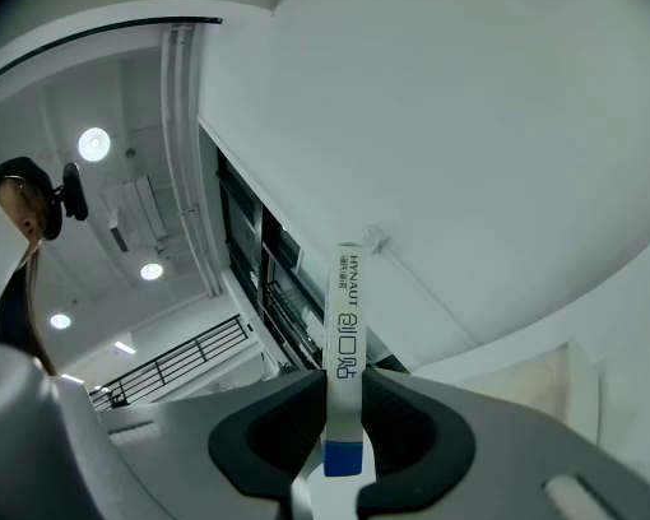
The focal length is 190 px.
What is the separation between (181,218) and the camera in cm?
346.0

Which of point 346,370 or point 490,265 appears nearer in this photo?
point 346,370

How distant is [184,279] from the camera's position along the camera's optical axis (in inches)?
180.67

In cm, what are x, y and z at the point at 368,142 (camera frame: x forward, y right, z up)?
(56.6, 13.7, 38.7)

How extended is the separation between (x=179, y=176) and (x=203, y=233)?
4.699 ft

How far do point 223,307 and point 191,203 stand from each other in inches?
110.97

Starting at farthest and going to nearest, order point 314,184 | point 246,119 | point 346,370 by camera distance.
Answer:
1. point 246,119
2. point 314,184
3. point 346,370

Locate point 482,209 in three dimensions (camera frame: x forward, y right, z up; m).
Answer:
(0.382, 0.387, 0.132)

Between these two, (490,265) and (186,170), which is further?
(186,170)

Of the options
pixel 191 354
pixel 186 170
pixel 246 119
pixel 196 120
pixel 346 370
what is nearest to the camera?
pixel 346 370

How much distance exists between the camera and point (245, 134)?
1234mm

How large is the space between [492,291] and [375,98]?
667mm

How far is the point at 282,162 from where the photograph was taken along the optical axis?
3.247ft

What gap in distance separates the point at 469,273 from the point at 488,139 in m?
0.354

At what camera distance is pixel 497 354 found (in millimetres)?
327

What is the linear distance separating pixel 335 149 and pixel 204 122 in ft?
8.287

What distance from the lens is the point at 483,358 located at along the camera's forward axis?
366mm

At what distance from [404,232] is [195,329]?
215.86 inches

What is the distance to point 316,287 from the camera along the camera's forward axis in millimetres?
1914

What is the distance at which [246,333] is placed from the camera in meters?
4.542

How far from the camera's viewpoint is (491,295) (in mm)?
417

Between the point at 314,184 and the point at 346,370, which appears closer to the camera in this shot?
the point at 346,370

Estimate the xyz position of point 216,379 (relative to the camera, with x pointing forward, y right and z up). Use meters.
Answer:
(3.660, -2.561, -2.679)
